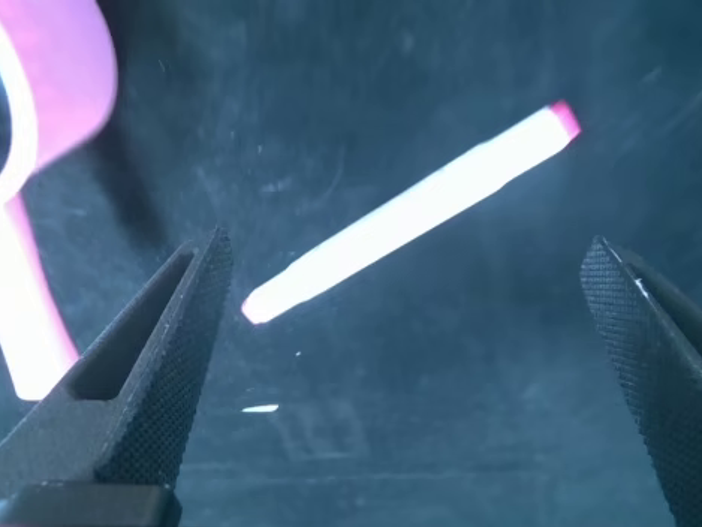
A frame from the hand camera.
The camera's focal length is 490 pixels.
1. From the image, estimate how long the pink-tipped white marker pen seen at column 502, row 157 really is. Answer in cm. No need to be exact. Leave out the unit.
16
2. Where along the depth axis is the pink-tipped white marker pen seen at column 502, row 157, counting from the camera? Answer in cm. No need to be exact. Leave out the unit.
17
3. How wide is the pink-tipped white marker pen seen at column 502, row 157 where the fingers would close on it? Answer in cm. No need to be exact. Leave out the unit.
2
